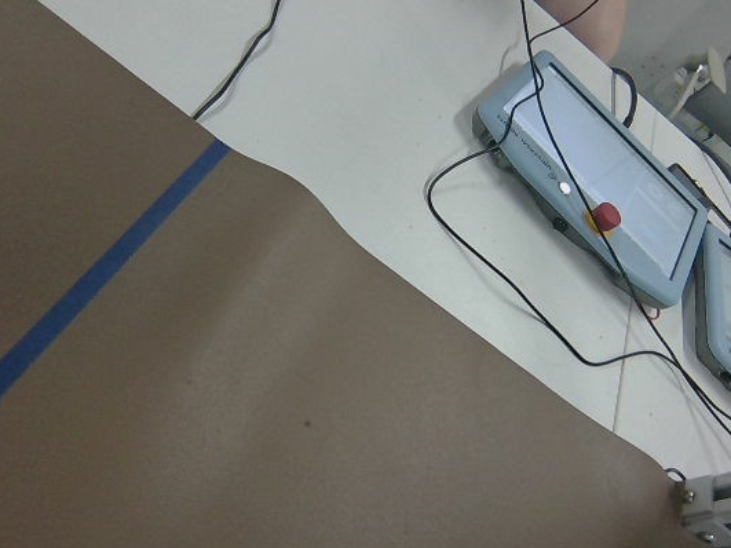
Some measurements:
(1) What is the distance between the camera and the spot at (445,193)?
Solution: 0.623 meters.
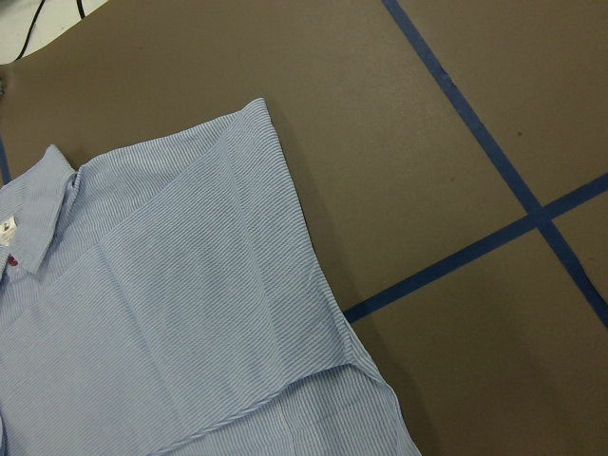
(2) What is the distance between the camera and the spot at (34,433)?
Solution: 0.360 meters.
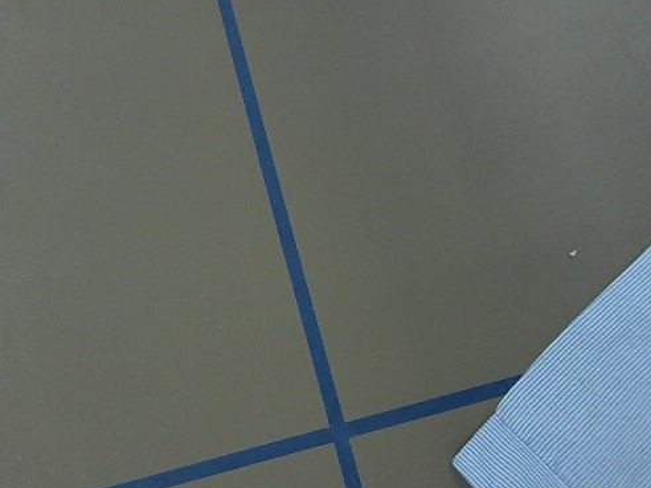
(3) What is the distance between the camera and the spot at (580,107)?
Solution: 0.453 meters.
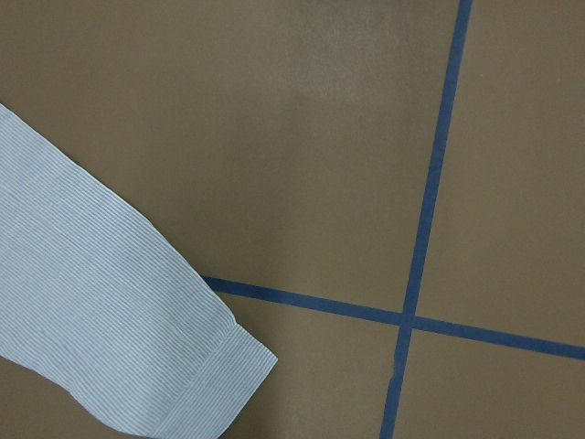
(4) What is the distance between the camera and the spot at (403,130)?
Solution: 0.329 meters.
